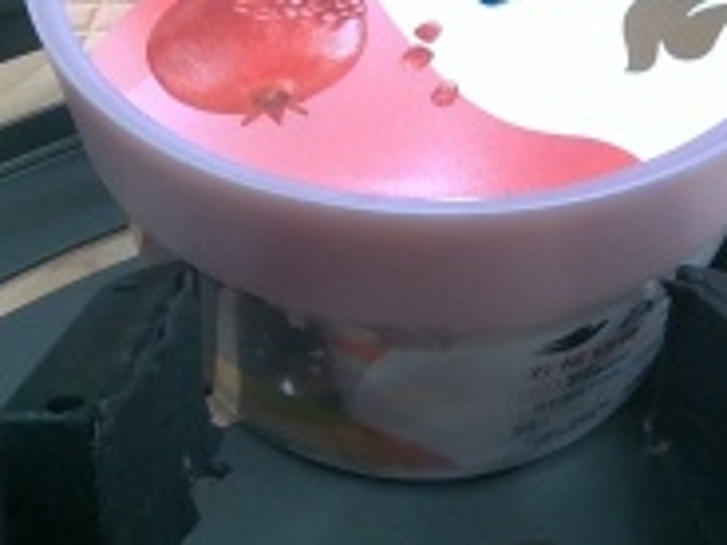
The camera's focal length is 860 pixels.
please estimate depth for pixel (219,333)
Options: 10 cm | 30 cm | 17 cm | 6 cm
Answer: 10 cm
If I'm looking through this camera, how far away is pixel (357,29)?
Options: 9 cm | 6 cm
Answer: 9 cm
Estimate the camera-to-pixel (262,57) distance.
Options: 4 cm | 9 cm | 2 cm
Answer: 9 cm
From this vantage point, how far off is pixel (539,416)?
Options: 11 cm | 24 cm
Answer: 11 cm
